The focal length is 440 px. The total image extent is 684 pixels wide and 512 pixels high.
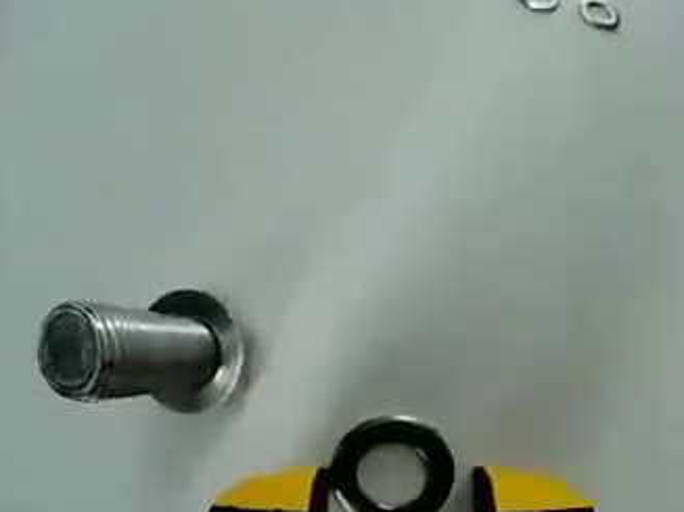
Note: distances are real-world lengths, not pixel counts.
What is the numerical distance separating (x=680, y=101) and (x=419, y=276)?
0.438ft

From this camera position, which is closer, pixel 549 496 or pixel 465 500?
pixel 549 496

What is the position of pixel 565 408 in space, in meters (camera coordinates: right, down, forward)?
(0.067, 0.047, 0.117)

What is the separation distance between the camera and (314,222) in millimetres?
139

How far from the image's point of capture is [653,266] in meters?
0.122

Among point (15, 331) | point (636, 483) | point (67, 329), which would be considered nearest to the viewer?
point (67, 329)

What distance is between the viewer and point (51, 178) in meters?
0.158

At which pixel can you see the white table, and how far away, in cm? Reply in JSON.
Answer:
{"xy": [390, 122], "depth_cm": 14.4}

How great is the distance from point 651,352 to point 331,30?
163mm

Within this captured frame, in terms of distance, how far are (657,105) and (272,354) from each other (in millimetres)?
169

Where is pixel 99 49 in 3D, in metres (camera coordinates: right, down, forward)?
(-0.117, -0.098, 0.171)

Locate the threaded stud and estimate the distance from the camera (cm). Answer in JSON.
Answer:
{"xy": [116, 352], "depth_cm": 7.4}

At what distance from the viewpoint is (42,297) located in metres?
0.147

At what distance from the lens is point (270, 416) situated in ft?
0.419

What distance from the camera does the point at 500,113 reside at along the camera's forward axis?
0.140 meters

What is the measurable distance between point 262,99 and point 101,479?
15.0 centimetres

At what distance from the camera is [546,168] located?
0.134 meters

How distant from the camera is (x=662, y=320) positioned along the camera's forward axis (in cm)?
11.8

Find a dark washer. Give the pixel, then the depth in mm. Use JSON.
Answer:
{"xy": [392, 471], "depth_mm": 120}

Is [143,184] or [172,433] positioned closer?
[172,433]
